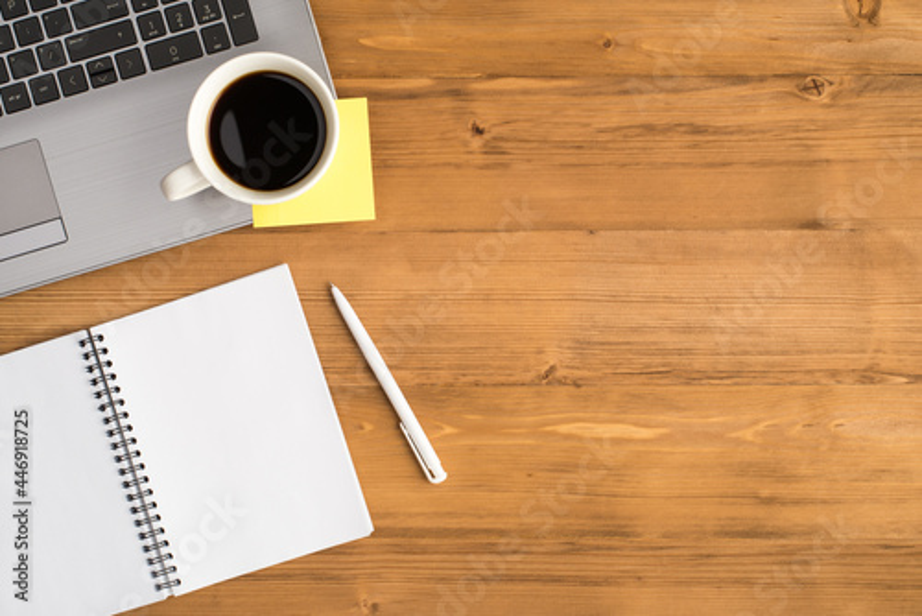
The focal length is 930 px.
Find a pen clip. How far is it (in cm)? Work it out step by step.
Location: (423, 462)
Opposite edges: (401, 423), (441, 482)
Size in the image = √((441 − 401)² + (482 − 423)²) = 71 px
Real size ≈ 4.5 cm
Depth = focal length × real size ÷ size in the image = 930 × 4.5 ÷ 71 = 58.9 cm
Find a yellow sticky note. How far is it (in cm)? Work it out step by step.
Location: (336, 181)
Opposite edges: (299, 224), (367, 102)
Size in the image = √((367 − 299)² + (224 − 102)²) = 140 px
Real size ≈ 8.7 cm
Depth = focal length × real size ÷ size in the image = 930 × 8.7 ÷ 140 = 57.8 cm
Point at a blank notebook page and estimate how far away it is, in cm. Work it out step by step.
Location: (236, 428)
Opposite edges: (196, 296), (277, 561)
Size in the image = √((277 − 196)² + (561 − 296)²) = 277 px
Real size ≈ 17.5 cm
Depth = focal length × real size ÷ size in the image = 930 × 17.5 ÷ 277 = 58.8 cm
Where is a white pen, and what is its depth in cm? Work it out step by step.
Location: (391, 391)
Opposite edges: (332, 284), (441, 482)
Size in the image = √((441 − 332)² + (482 − 284)²) = 226 px
Real size ≈ 14.2 cm
Depth = focal length × real size ÷ size in the image = 930 × 14.2 ÷ 226 = 58.4 cm
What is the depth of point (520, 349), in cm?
59.8
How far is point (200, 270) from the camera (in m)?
0.591
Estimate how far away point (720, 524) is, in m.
0.600
